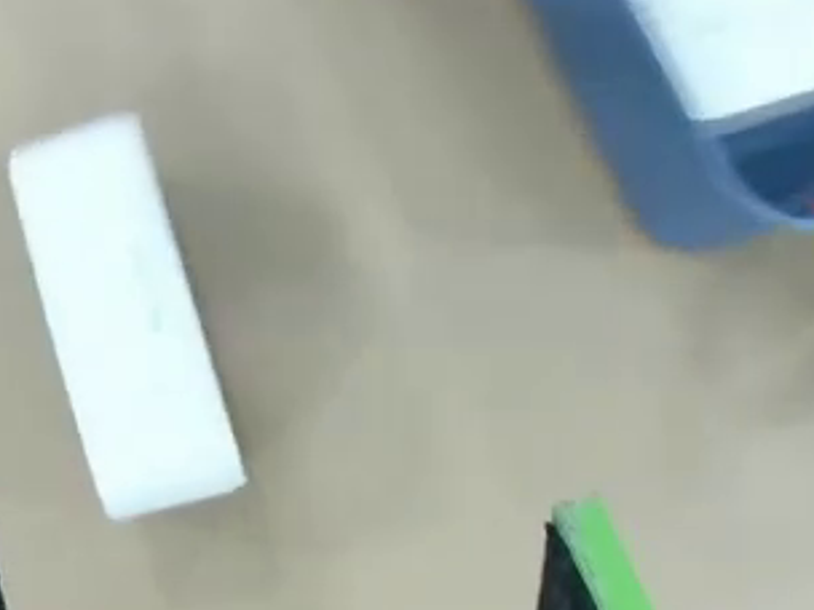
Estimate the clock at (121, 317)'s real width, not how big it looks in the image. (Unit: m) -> Roughly 0.047 meters
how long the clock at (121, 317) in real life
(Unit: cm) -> Roughly 13.0 centimeters
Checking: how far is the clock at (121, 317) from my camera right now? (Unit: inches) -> Roughly 12.3 inches
